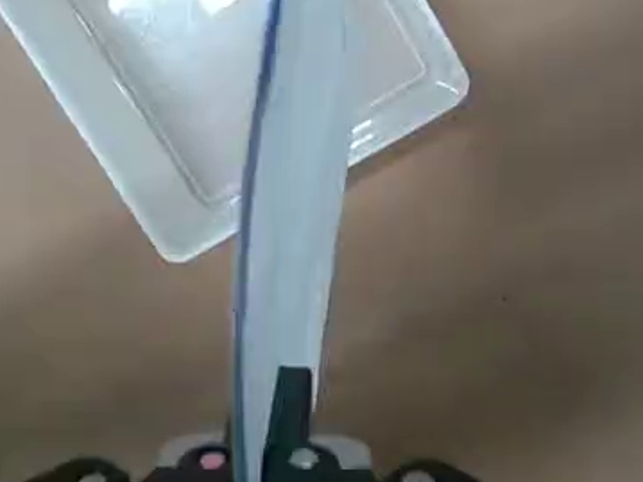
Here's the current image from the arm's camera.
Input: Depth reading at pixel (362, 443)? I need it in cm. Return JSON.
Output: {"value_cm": 64.2}
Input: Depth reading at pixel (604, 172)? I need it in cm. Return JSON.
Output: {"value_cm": 55.7}
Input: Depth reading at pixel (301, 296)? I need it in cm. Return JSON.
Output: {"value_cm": 14.7}
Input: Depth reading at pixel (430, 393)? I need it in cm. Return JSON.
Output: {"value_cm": 62.4}
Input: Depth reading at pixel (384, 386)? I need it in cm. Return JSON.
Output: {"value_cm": 62.4}
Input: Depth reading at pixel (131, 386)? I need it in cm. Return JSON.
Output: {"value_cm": 63.6}
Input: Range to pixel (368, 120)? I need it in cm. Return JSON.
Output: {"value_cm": 53.9}
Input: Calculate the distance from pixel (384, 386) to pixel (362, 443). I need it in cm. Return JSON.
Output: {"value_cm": 6.0}
